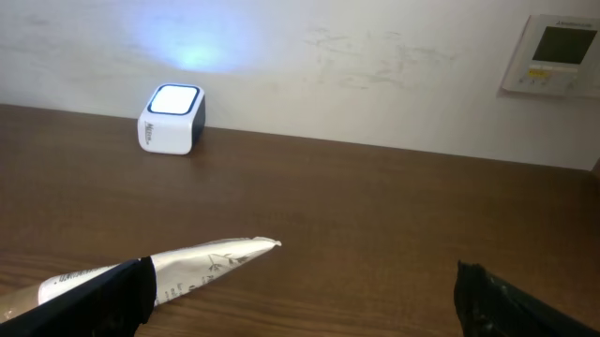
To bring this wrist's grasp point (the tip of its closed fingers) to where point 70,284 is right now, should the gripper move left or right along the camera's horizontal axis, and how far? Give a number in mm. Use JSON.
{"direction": "left", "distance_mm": 177}

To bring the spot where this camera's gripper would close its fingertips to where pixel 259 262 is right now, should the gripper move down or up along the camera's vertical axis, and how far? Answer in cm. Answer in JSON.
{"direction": "down", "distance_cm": 6.8}

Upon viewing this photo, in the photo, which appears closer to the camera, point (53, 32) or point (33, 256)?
point (33, 256)

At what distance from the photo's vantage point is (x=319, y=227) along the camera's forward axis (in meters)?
0.39

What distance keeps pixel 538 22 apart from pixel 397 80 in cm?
23.4

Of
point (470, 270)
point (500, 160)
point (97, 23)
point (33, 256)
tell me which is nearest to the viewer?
point (470, 270)

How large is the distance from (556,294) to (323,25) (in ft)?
1.63

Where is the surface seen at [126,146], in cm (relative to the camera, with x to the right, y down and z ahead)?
(-30.3, -3.7, 53.5)

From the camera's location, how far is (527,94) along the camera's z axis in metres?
0.56

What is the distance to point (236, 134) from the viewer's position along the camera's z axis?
24.47 inches

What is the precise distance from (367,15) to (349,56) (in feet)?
0.24

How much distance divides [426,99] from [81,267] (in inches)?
23.06

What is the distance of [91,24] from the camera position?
56.6 centimetres

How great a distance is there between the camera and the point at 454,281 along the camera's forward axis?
32.7cm

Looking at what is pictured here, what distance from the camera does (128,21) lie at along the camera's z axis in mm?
558

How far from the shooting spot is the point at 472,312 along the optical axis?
84mm

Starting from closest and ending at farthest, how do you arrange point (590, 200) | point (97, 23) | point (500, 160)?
point (590, 200) → point (97, 23) → point (500, 160)

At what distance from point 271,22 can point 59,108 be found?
499 millimetres

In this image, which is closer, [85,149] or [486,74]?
[85,149]

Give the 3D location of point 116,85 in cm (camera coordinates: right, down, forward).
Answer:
(-37.0, -16.8, 61.8)

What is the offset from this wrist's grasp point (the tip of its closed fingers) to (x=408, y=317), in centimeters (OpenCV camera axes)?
(10.4, 10.6, 18.7)

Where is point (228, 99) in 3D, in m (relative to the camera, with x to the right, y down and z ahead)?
(-0.139, -0.136, 0.612)

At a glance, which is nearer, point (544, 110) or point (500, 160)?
point (544, 110)

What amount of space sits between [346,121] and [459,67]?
224 millimetres

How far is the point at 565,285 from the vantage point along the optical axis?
33.6cm

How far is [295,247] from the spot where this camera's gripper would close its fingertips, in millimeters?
264

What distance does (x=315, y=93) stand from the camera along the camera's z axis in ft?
1.94
